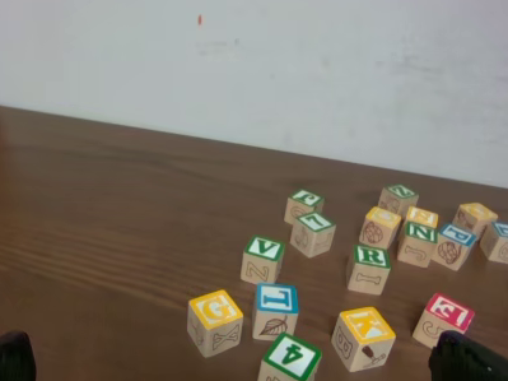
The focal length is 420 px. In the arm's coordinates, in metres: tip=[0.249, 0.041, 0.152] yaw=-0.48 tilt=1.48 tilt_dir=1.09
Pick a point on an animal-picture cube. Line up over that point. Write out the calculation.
Animal-picture cube: pixel (363, 337)
Spot straight below the gripper: below the picture
Offset right in the picture ≈ 0.106 m
Offset up in the picture ≈ 0.133 m
Picture right, in the arm's axes = (cos(yaw), sin(yaw)) = (cos(-0.48), sin(-0.48)) = (0.887, -0.462)
Picture up, in the arm's axes = (-sin(yaw), cos(yaw)) = (0.462, 0.887)
Move = offset right * picture right + offset up * picture up = 0.106 * (0.887, -0.462) + 0.133 * (0.462, 0.887) = (0.155, 0.069) m
Goal = tip + move = (0.249, 0.041) + (0.155, 0.069) = (0.404, 0.110) m
Distance to move = sqrt(0.155^2 + 0.069^2) = 0.170 m
Lined up before the move (within 0.02 m)? 0.170 >= 0.02, so no
